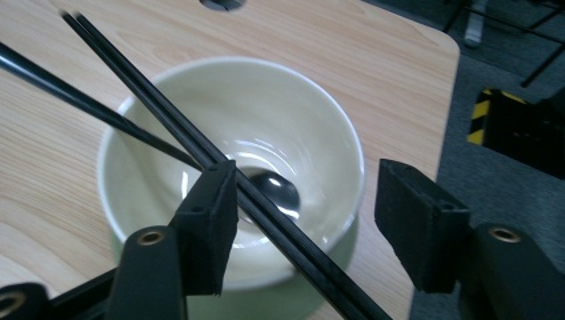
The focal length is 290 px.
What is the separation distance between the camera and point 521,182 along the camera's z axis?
3.384ft

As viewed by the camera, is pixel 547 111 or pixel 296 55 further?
pixel 547 111

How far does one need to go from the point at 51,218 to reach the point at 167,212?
83 millimetres

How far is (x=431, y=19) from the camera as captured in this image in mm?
1419

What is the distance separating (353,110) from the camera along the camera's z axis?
251mm

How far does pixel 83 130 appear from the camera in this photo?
0.684 ft

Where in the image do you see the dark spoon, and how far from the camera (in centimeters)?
(277, 191), 17.1 centimeters

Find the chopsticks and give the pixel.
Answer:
(217, 158)

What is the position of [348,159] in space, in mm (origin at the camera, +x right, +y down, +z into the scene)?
(34, 0, 149)

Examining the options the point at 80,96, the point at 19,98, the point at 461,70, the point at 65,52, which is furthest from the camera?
the point at 461,70

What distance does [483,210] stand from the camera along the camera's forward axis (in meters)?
0.96

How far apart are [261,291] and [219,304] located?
2.5 centimetres

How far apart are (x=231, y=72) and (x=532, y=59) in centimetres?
179.5

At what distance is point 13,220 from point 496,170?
4.207ft

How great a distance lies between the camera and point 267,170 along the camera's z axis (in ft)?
0.59

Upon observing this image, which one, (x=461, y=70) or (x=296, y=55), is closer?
(x=296, y=55)

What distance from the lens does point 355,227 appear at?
7.76 inches

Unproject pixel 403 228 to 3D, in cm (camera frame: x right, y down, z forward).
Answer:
(3.5, 2.0, 8.3)

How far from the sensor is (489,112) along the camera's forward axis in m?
1.17
